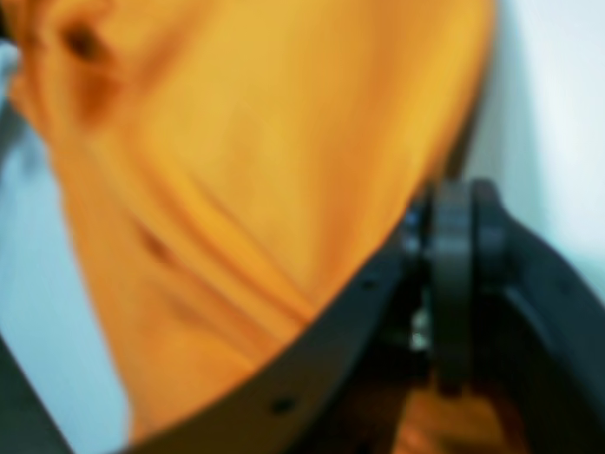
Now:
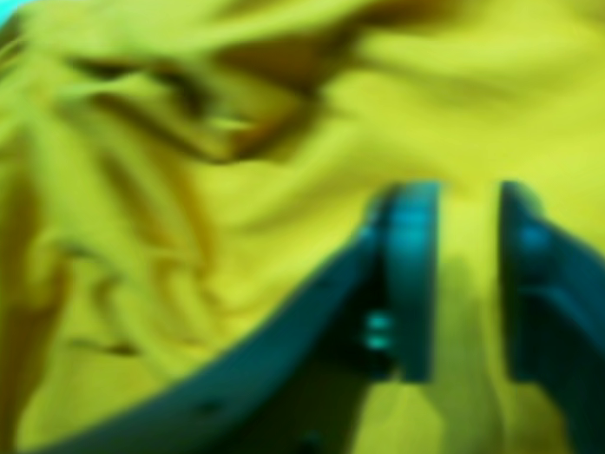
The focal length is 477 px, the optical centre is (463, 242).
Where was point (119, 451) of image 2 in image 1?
on the gripper
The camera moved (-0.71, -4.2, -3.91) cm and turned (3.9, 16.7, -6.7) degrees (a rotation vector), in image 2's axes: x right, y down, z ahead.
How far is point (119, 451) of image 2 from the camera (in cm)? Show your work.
In image 1: it moves with the camera, so can't triangulate
Estimated depth: about 4.8 cm
